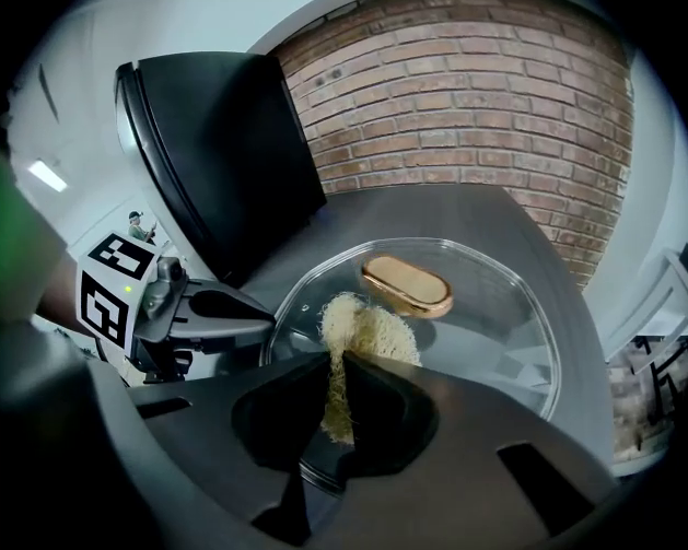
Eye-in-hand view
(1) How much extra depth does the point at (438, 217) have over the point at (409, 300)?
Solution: ~20.7 centimeters
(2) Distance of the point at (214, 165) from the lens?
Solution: ~21.3 centimeters
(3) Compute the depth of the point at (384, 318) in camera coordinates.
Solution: ~11.7 centimeters
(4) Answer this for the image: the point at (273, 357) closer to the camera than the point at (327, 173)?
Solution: Yes
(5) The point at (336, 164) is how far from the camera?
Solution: ~58.2 centimeters
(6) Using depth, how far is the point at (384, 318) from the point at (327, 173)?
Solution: ~69.3 centimeters
